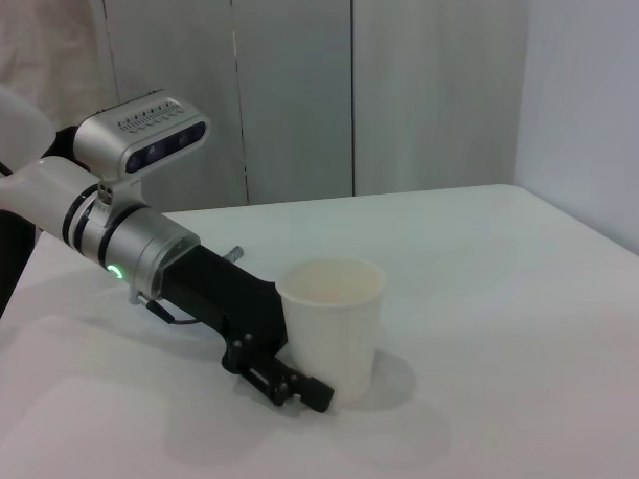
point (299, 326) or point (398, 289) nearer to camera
point (299, 326)

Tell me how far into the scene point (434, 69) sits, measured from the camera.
approximately 135.5 centimeters

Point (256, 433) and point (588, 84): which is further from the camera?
point (588, 84)

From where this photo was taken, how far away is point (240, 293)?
approximately 44.1 centimeters

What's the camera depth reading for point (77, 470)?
approximately 37.6 centimeters

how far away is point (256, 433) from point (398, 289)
approximately 22.7 centimeters

